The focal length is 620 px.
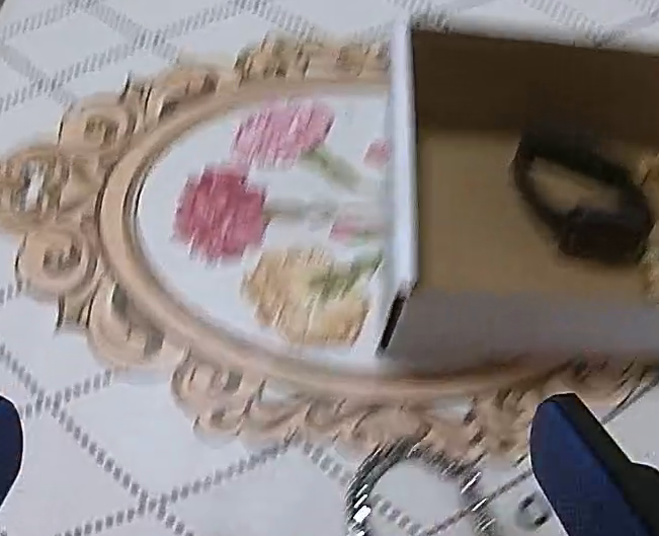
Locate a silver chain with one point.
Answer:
(418,525)

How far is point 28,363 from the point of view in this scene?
0.789 feet

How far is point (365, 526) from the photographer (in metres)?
0.221

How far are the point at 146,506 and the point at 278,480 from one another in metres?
0.052

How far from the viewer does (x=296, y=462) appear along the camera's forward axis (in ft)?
0.756

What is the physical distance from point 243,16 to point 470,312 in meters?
0.217

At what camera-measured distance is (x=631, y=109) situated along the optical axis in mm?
266

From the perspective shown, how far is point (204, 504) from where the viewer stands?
222mm

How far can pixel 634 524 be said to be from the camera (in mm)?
76

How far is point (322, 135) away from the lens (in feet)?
0.950

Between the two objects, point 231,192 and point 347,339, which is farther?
point 231,192

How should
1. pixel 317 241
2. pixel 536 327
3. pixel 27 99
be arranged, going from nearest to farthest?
pixel 536 327
pixel 317 241
pixel 27 99

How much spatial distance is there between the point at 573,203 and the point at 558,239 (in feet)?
0.085

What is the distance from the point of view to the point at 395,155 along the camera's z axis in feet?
0.676

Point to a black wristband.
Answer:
(577, 198)

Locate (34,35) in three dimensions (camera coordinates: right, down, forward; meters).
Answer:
(-0.172, -0.135, 0.316)

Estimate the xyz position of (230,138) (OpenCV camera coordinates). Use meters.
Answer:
(-0.047, -0.061, 0.288)

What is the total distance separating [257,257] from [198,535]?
4.63 inches

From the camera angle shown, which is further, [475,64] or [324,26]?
[324,26]
